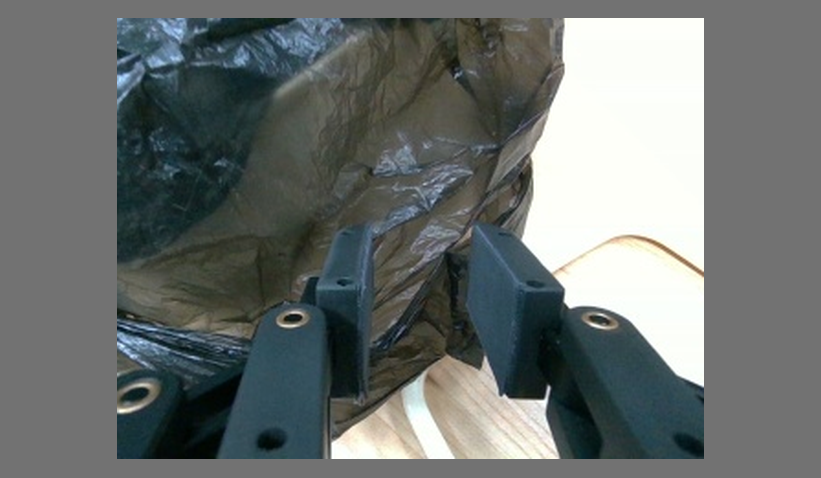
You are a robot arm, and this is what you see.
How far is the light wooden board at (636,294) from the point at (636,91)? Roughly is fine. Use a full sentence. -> A string stretched from the light wooden board at (636,294) to the point at (636,91) would measure 16 cm.
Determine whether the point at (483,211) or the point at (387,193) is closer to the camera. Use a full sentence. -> Checking the point at (483,211) against the point at (387,193), the one with less depth is the point at (387,193).
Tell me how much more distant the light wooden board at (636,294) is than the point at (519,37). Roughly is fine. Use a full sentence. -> The light wooden board at (636,294) is farther from the camera than the point at (519,37) by 10 cm.
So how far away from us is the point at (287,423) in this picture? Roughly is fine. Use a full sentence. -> The distance between the camera and the point at (287,423) comes out to 5 cm.
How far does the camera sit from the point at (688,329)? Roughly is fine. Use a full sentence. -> The distance between the lens and the point at (688,329) is 19 cm.
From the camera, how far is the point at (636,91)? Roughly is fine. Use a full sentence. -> The distance from the camera to the point at (636,91) is 28 cm.
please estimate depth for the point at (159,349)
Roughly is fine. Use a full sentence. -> The point at (159,349) lies at roughly 10 cm from the camera.
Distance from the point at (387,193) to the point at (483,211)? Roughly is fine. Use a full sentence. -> The straight-line distance between the point at (483,211) and the point at (387,193) is 3 cm.
